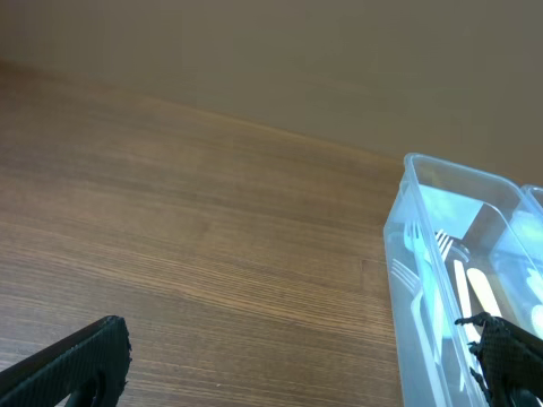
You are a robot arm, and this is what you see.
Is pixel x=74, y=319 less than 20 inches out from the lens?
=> yes
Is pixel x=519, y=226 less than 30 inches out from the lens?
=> yes
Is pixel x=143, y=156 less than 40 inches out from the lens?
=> yes
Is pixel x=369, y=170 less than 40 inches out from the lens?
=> yes
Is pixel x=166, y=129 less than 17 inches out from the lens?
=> no
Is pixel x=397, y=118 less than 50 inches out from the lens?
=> yes
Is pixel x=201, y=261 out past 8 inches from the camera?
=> yes
